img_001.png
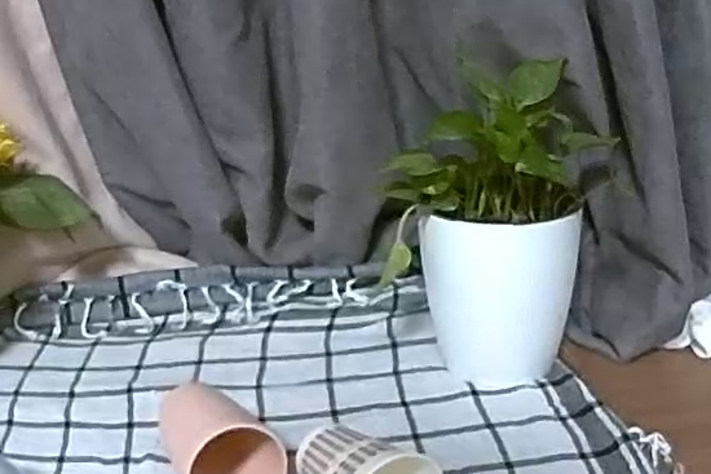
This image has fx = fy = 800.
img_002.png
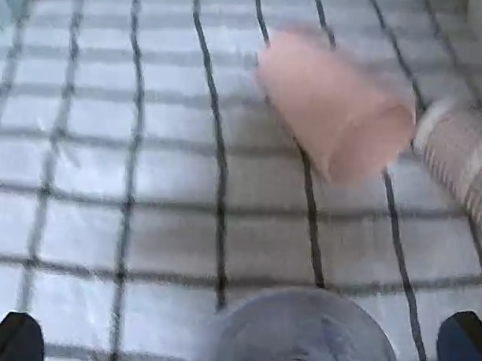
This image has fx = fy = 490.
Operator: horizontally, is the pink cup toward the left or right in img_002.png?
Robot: right
